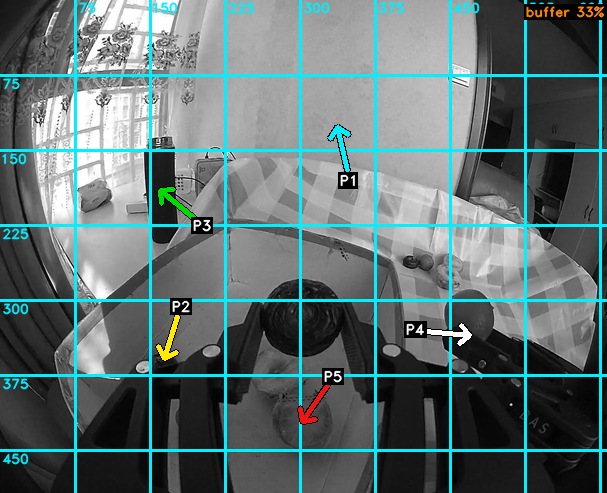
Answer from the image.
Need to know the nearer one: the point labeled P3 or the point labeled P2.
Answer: point labeled P2
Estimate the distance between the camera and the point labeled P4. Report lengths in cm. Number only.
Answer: 11.4
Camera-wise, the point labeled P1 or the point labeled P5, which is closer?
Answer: point labeled P5
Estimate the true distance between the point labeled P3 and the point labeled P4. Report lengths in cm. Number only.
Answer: 49.4
